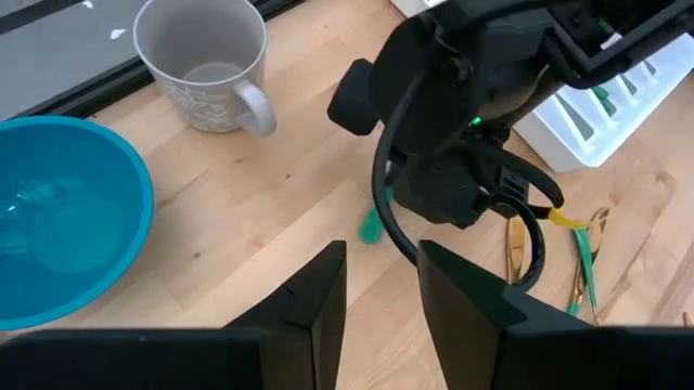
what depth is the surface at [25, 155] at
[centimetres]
about 27 centimetres
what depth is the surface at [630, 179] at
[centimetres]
about 43 centimetres
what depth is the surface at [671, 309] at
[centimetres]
about 38 centimetres
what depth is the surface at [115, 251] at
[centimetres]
about 30 centimetres
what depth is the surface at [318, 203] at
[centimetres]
about 35 centimetres
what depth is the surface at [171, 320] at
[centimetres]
about 29 centimetres
